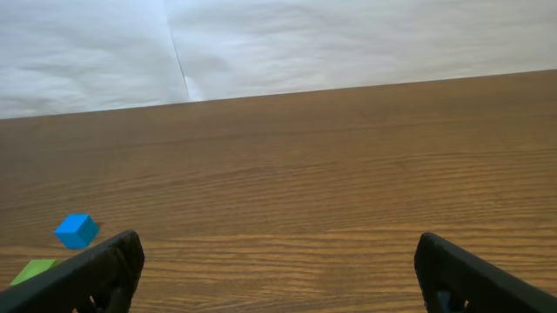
**Question:** From where the fingers are now, what move reaches the green cube at 37,265? Give all three directions.
A: 234 millimeters left, then 147 millimeters up, then 115 millimeters forward
B: 234 millimeters right, then 147 millimeters down, then 115 millimeters forward
C: 234 millimeters right, then 147 millimeters up, then 115 millimeters forward
D: 234 millimeters left, then 147 millimeters down, then 115 millimeters forward
**Answer:** D: 234 millimeters left, then 147 millimeters down, then 115 millimeters forward

**Question:** What's the approach distance from the fingertips to the blue cube at 76,231?
A: 159 millimeters
B: 92 millimeters
**Answer:** A: 159 millimeters

**Question:** Is the blue cube at 76,231 on the left or right of the gripper as seen in the photo?
A: left
B: right
**Answer:** A: left

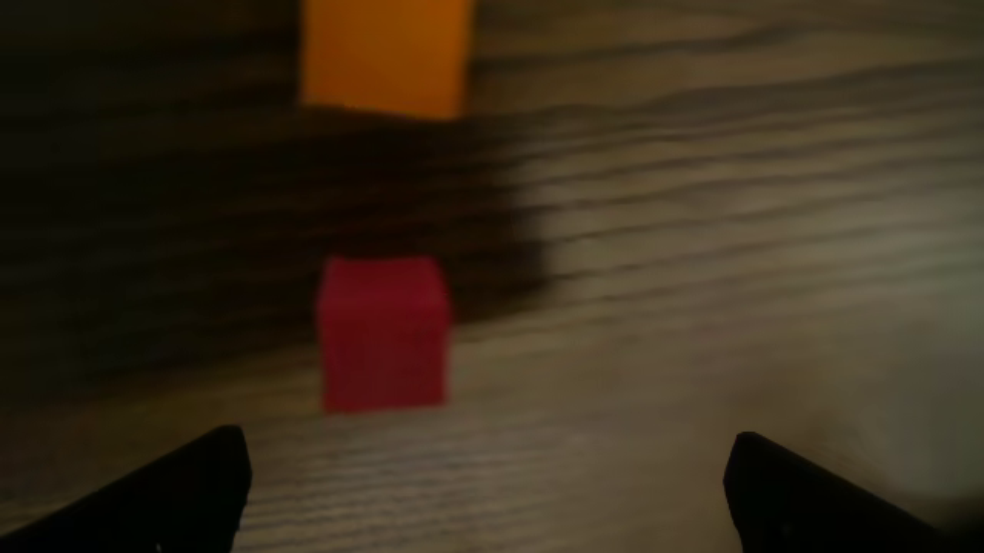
**Question:** From where the fingers are now, what move reaches the red cube at 385,309? Give all three directions.
A: 20 millimeters left, then 26 millimeters down, then 13 millimeters forward
B: 20 millimeters left, then 26 millimeters up, then 13 millimeters forward
**Answer:** B: 20 millimeters left, then 26 millimeters up, then 13 millimeters forward

